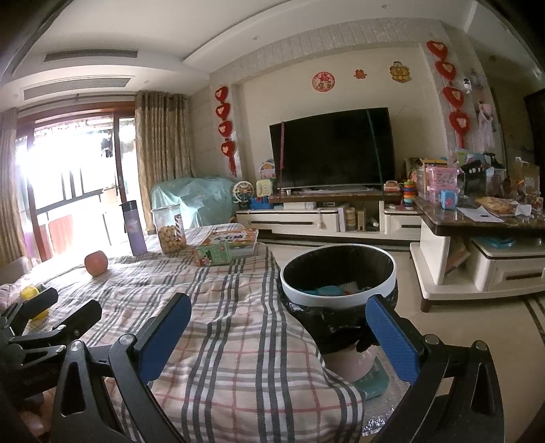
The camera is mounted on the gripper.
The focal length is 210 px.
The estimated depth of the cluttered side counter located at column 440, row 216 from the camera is 728 mm.
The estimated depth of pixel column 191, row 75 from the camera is 2025 mm.
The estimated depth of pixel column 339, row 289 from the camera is 393 mm.
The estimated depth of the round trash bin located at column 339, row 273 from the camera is 432 mm.
